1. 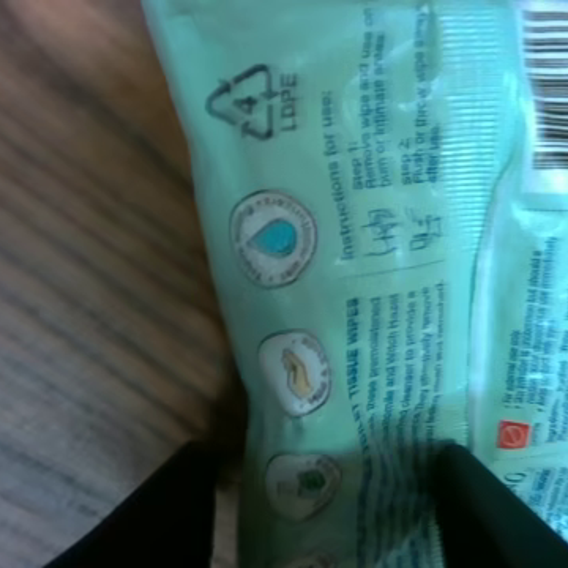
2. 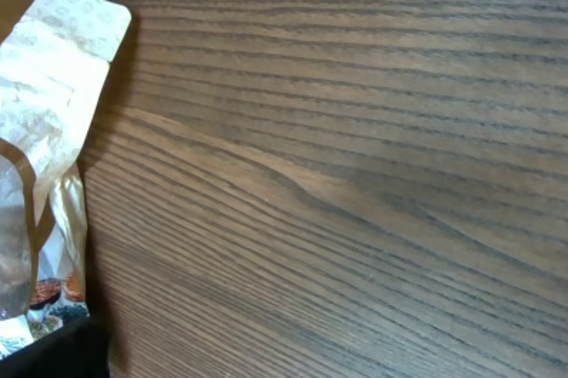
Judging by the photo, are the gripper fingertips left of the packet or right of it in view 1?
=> left
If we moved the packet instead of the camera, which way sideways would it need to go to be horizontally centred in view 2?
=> right
